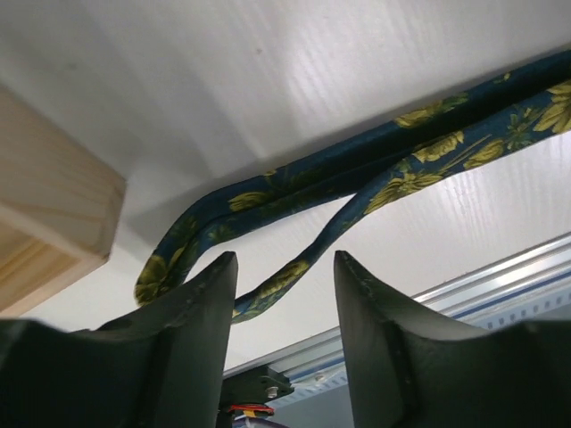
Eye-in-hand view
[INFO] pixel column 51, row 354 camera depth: 4 cm
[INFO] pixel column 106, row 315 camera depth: 23 cm
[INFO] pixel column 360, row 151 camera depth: 17 cm
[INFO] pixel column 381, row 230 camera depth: 22 cm
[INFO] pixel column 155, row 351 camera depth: 6 cm
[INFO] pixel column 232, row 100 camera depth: 15 cm
